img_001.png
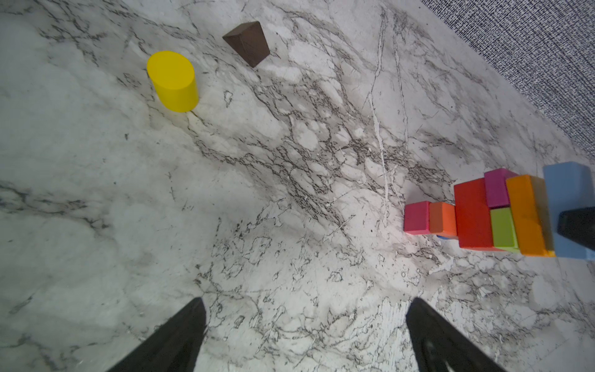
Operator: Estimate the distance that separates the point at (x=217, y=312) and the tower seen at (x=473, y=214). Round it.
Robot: around 0.24 m
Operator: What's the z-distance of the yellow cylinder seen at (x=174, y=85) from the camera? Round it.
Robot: around 0.15 m
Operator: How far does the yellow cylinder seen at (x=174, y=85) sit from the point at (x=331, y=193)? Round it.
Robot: around 0.16 m
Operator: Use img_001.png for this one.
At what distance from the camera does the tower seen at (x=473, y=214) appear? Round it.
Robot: around 0.19 m
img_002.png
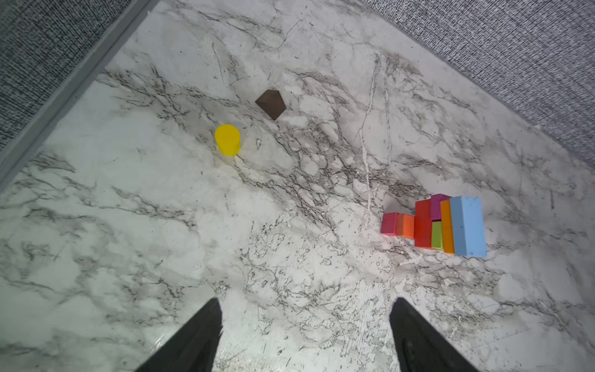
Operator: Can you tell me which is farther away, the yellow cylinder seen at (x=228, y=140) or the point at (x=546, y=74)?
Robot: the point at (x=546, y=74)
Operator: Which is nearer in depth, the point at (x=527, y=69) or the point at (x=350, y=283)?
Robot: the point at (x=350, y=283)
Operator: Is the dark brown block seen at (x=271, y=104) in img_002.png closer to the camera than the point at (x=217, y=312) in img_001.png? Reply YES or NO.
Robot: NO
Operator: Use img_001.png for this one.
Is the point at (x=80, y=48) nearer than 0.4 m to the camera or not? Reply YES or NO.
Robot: YES
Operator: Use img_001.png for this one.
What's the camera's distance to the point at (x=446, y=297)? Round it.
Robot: around 0.24 m
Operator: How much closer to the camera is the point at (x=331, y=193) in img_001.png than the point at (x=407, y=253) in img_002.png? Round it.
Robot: 0.12 m
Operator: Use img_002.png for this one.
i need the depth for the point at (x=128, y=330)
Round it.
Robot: around 0.23 m
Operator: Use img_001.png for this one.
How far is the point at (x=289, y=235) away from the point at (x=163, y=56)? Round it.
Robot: around 0.16 m
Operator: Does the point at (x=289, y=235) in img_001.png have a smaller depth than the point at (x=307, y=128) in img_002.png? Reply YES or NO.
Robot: YES
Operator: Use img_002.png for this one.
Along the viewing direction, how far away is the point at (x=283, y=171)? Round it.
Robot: around 0.30 m
